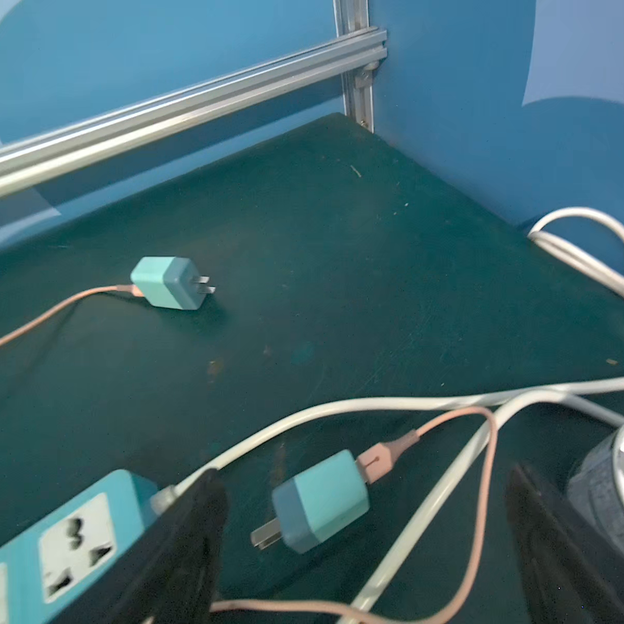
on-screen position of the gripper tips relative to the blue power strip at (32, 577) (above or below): above
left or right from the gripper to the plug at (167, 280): left
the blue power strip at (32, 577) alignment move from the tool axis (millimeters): 166 left, 112 down
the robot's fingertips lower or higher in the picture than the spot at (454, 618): higher
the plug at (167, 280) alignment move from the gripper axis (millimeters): 161 left, 34 down
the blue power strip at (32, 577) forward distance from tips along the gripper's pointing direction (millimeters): 35
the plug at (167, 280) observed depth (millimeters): 293
